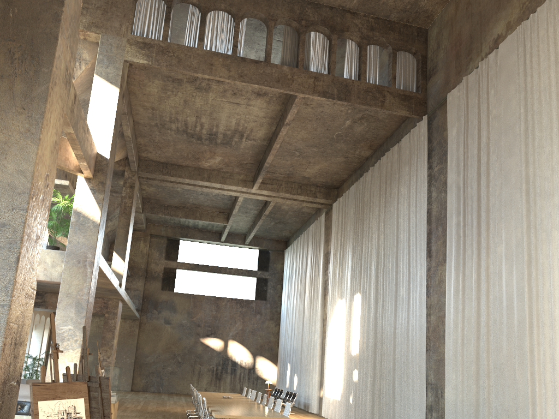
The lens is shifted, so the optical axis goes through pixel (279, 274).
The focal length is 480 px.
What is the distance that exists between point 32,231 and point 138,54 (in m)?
9.10

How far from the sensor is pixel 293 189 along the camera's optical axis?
1982 centimetres

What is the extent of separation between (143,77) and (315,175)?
791cm

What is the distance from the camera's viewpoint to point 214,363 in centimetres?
2719

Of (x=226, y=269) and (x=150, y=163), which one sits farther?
(x=226, y=269)

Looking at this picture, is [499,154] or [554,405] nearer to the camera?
[554,405]

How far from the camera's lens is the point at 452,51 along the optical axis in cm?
1215

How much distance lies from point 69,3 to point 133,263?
917 inches

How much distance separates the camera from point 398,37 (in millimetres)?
13394

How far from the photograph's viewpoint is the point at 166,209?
78.7 feet

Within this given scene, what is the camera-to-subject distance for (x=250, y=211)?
23971 millimetres

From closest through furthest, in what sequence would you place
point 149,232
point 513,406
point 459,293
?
point 513,406
point 459,293
point 149,232

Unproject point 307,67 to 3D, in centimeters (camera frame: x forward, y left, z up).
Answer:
(1299, -75, 561)

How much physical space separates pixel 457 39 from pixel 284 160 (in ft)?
24.2

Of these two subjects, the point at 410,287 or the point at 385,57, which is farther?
the point at 385,57

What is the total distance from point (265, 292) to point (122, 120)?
614 inches

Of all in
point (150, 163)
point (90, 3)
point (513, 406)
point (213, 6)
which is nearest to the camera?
point (513, 406)

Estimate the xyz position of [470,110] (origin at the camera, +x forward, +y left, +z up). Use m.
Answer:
(10.75, -4.29, 3.68)

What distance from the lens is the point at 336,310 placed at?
1815 cm

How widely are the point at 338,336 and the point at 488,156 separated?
30.6 ft

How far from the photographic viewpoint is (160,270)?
90.0ft

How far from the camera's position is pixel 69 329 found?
10221mm

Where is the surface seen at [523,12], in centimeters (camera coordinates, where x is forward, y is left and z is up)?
(958, -488, 523)
